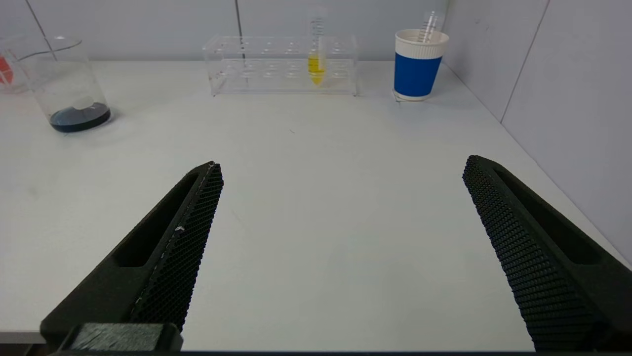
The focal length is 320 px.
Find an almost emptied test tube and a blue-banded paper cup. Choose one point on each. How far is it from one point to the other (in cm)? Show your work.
Almost emptied test tube: pixel (317, 63), depth ~ 50.0 cm
Blue-banded paper cup: pixel (417, 55), depth ~ 45.3 cm
Difference in the image plane ~ 14.3 cm
Depth difference = 50.0 - 45.3 = 4.7 cm
Total distance = sqrt(difference in the image plane**2 + depth difference**2) = sqrt(14.3**2 + 4.7**2) = 15.1 cm
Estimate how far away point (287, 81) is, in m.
0.532
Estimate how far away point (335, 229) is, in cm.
29.5
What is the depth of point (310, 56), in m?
0.504
